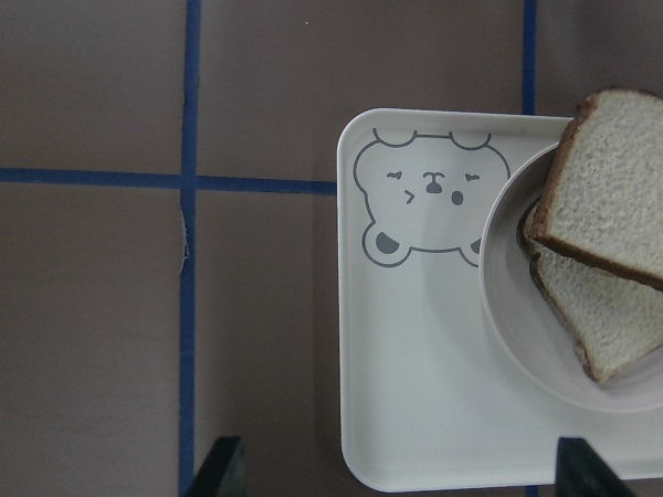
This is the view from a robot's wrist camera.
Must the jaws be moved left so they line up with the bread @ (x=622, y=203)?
No.

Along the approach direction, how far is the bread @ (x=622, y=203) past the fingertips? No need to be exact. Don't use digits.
Seven inches.

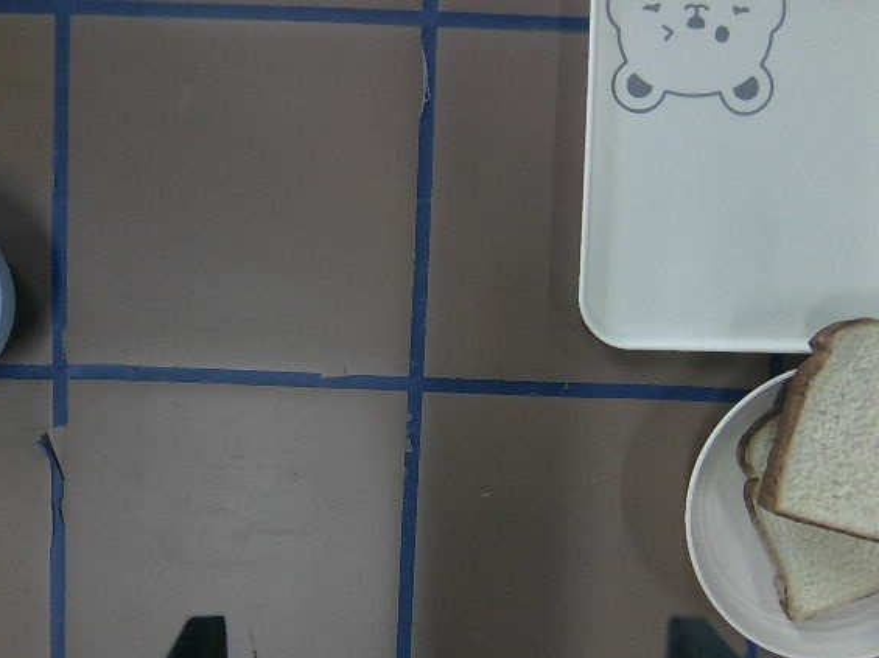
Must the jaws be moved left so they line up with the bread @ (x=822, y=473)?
No.

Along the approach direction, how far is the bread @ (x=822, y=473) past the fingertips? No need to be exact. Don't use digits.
Eleven inches.

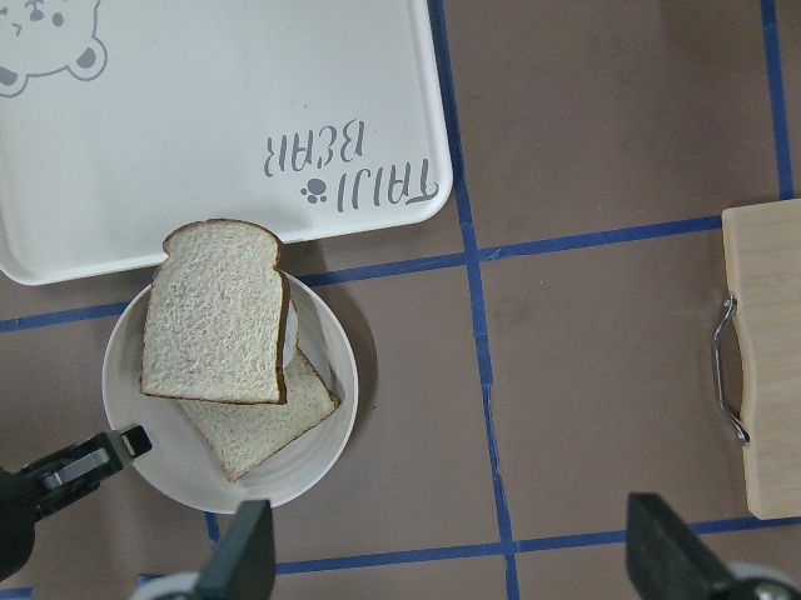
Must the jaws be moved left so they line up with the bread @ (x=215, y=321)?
Yes.

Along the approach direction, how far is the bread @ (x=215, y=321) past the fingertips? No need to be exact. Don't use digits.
Eleven inches.

